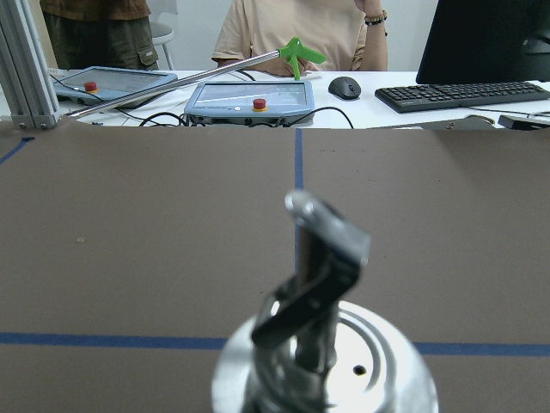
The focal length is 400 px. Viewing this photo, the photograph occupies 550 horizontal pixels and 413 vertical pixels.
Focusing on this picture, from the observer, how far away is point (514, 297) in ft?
1.092

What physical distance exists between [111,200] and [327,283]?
1.394 ft

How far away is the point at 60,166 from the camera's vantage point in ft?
1.707

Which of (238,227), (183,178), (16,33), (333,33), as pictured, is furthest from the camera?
(333,33)

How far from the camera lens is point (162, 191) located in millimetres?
469

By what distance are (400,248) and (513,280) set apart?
3.87 inches

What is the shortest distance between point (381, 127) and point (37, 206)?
69.2 centimetres

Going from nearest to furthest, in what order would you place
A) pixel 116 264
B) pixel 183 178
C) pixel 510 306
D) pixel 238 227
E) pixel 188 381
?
pixel 188 381
pixel 510 306
pixel 116 264
pixel 238 227
pixel 183 178

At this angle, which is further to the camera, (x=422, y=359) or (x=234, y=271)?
(x=234, y=271)

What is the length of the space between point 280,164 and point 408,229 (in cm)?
19.1

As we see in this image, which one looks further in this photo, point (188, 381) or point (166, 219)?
point (166, 219)

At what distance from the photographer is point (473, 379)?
27.1cm

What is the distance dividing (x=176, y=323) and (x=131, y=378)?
5.2 cm

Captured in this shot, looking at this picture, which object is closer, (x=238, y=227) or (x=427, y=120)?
(x=238, y=227)

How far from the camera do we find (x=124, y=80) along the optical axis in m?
1.074

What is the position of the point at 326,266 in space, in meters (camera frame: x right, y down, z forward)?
(0.010, 0.012, 0.079)

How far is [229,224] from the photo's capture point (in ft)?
1.362

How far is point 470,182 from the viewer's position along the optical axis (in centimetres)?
48.7

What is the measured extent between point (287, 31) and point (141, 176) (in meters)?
0.965

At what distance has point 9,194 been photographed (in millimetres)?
465

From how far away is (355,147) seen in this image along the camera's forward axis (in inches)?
22.38

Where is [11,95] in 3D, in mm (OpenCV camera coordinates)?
(-384, -159, 575)

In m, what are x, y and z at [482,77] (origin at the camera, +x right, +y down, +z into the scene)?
(0.363, -0.224, 0.698)
